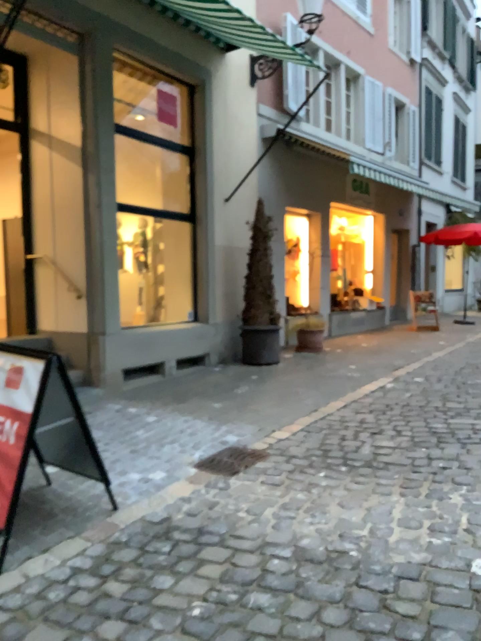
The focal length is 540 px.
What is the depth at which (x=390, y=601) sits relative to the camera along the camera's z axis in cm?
208

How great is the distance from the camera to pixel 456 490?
312 cm

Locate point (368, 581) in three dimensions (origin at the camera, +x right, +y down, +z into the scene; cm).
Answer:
(53, 111, 223)

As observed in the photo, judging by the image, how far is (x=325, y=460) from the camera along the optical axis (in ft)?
12.4

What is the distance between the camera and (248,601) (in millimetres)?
2162

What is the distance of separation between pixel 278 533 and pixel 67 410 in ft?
6.44

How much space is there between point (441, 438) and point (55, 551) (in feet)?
9.17

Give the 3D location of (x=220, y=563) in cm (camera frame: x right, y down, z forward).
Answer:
(-9, 115, 248)

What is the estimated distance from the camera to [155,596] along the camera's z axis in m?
2.27

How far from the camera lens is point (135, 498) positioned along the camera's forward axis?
325 centimetres

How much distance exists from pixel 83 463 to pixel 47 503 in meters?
0.36

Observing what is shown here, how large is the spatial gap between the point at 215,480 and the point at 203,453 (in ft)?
1.64

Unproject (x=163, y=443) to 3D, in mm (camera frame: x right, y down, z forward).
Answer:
(-592, 1003, 4168)

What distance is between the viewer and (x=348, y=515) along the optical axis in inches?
114

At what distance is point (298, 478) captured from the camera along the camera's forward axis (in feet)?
11.4

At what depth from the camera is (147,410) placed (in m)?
4.99
